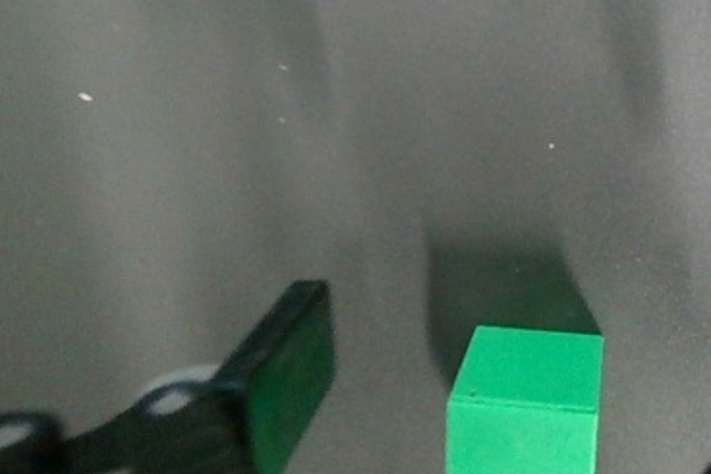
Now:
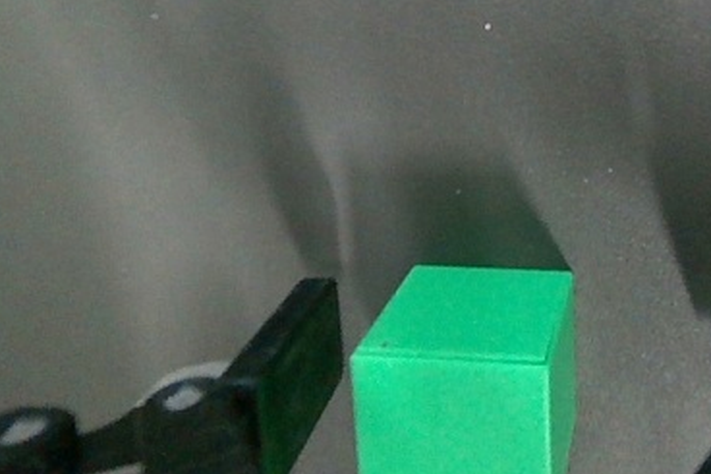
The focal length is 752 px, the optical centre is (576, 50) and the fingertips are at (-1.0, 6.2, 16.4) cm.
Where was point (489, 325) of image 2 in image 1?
[548, 379]
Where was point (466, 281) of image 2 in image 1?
[523, 340]
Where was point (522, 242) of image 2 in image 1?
[564, 309]
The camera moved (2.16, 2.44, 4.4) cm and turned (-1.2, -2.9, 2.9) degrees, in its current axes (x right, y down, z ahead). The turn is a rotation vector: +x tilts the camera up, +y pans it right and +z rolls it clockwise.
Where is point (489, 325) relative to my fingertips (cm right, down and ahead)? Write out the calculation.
In image 1: (548, 379)
Lens distortion: small
With the camera's turn undone = (548, 379) rotated by (1.2, 2.9, -2.9) degrees = (602, 360)
Disparity in x = 602 - 489 = 113 px
Pixels from centre = 602 - 576 = 26 px
Depth = (focal length × move right - pixels from centre × move ahead) / disparity = (752 × 2.16 - 26 × 4.4) / 113 = (1624.32 - 114.4) / 113 = 1509.92 / 113 = 13.4 cm
Right of the camera = (x - centre x) × depth / focal length = (489 - 576) × 13.4 / 752 = -1.6 cm
Down from the camera = (y - centre y) × depth / focal length = (325 - 50) × 13.4 / 752 = 4.9 cm
Offset = (right, down, depth) - fingertips = (-1.6, 4.9, 13.4) - (-1.0, 6.2, 16.4) = (-0.6, -1.3, -3.0) cm
Between the fingers? maybe
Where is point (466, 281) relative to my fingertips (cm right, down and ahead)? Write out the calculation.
In image 1: (523, 340)
Lens distortion: small
With the camera's turn undone = (523, 340) rotated by (1.2, 2.9, -2.9) degrees = (576, 323)
Disparity in x = 576 - 466 = 110 px
Pixels from centre = 576 - 576 = 0 px
Depth = (focal length × move right - pixels from centre × move ahead) / disparity = (752 × 2.16 - 0 × 4.4) / 110 = (1624.32 - 0) / 110 = 1624.32 / 110 = 14.8 cm
Right of the camera = (x - centre x) × depth / focal length = (466 - 576) × 14.8 / 752 = -2.2 cm
Down from the camera = (y - centre y) × depth / focal length = (281 - 50) × 14.8 / 752 = 4.5 cm
Offset = (right, down, depth) - fingertips = (-2.2, 4.5, 14.8) - (-1.0, 6.2, 16.4) = (-1.2, -1.7, -1.6) cm
Between the fingers? no
